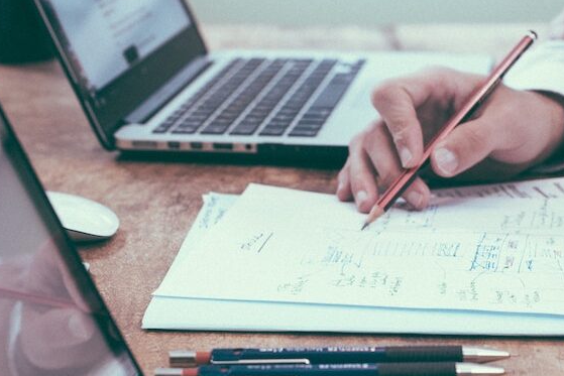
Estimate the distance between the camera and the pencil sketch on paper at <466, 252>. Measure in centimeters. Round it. 50 cm
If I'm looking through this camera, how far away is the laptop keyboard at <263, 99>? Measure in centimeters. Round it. 70 cm
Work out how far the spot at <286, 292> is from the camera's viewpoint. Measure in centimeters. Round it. 46 cm
